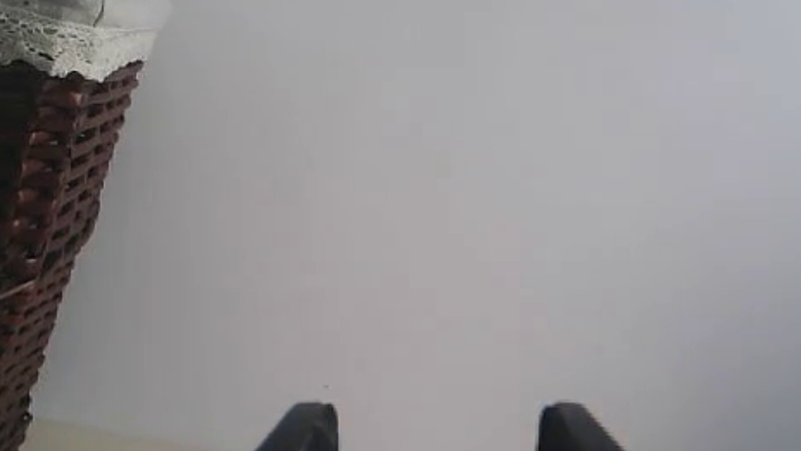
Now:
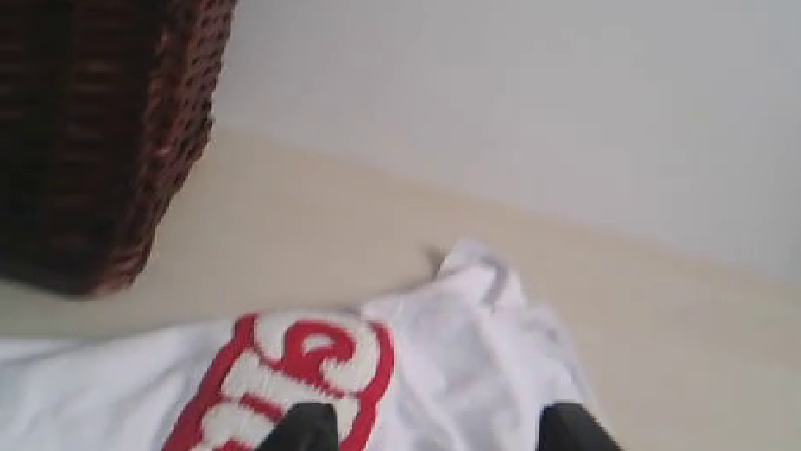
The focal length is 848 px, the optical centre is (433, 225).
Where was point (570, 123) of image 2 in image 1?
[402, 391]
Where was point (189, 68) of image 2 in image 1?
[1, 378]
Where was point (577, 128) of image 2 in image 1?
[409, 396]
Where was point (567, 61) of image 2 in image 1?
[394, 333]
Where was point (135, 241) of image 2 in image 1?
out of view
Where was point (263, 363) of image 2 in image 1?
out of view
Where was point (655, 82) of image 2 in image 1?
[477, 348]
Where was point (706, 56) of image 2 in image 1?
[520, 322]
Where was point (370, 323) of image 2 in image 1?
out of view
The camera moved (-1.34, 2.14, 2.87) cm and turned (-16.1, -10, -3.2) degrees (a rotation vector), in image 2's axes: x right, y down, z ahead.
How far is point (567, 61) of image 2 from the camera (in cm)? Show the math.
Match in image 1: (394, 333)
Lens distortion: small
With the camera's turn undone = (394, 333) rotated by (16.1, 10, 3.2) degrees = (544, 94)
Shift in y = 94 - 61 = 33 px
Pixels from centre = 94 - 225 = -131 px
Depth = (focal length * move down - pixels from centre * move ahead) / shift = (848 * 2.14 - (-131) * 2.87) / 33 = (1814.72 - (-375.97)) / 33 = 2190.69 / 33 = 66.4 cm
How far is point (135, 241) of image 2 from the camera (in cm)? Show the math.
Match in image 1: out of view, so can't triangulate
Depth by eye ~ 48.4 cm
